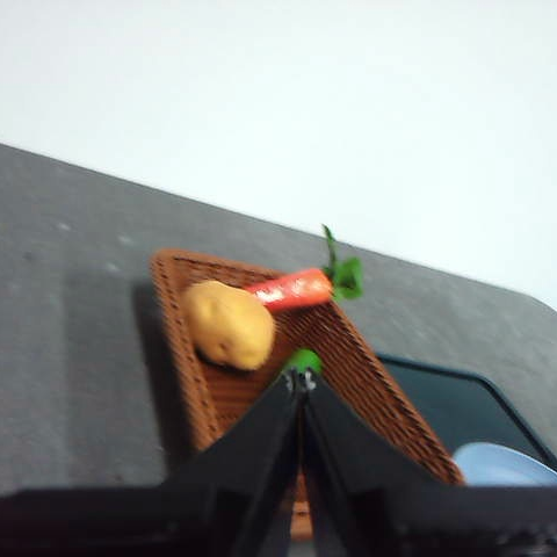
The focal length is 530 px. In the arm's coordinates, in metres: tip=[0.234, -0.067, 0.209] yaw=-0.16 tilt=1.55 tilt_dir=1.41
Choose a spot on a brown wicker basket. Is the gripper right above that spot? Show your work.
Brown wicker basket: at (223, 383)
Spot straight below the gripper: below the picture
Gap right in the picture: about 0.008 m
Gap up in the picture: about 0.256 m
Picture right, in the arm's axes = (cos(yaw), sin(yaw)) = (cos(-0.16), sin(-0.16)) = (0.987, -0.159)
Picture up, in the arm's axes = (-sin(yaw), cos(yaw)) = (0.159, 0.987)
Move = gap right * picture right + gap up * picture up = 0.008 * (0.987, -0.159) + 0.256 * (0.159, 0.987) = (0.049, 0.251) m
New position = tip + move = (0.234, -0.067) + (0.049, 0.251) = (0.283, 0.184) m
Length of the move = sqrt(0.049^2 + 0.251^2) = 0.256 m
Lined up (within 0.02 m)? 0.256 >= 0.02, so no
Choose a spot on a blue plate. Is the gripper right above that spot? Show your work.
Blue plate: at (485, 463)
Spot straight below the gripper: below the picture
Gap right in the picture: about 0.267 m
Gap up in the picture: about 0.284 m
Picture right, in the arm's axes = (cos(yaw), sin(yaw)) = (cos(-0.16), sin(-0.16)) = (0.987, -0.159)
Picture up, in the arm's axes = (-sin(yaw), cos(yaw)) = (0.159, 0.987)
Move = gap right * picture right + gap up * picture up = 0.267 * (0.987, -0.159) + 0.284 * (0.159, 0.987) = (0.309, 0.238) m
New position = tip + move = (0.234, -0.067) + (0.309, 0.238) = (0.543, 0.171) m
Length of the move = sqrt(0.309^2 + 0.238^2) = 0.390 m
Lined up (within 0.02 m)? 0.390 >= 0.02, so no
